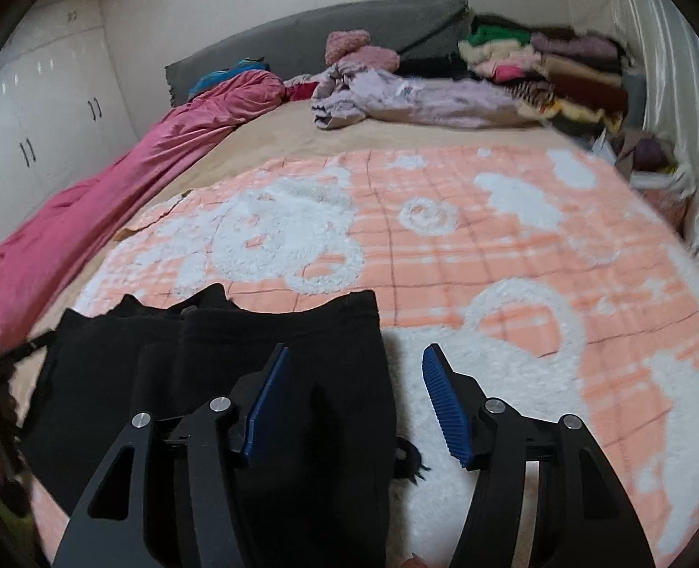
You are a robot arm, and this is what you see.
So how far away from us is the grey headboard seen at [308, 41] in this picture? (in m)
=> 1.262 m
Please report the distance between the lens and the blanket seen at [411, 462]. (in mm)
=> 130 mm
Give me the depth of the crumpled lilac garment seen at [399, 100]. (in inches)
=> 23.6 in
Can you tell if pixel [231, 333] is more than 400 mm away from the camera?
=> nope
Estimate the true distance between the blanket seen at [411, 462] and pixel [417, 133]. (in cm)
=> 56.4 cm
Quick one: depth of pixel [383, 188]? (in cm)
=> 34.1 cm
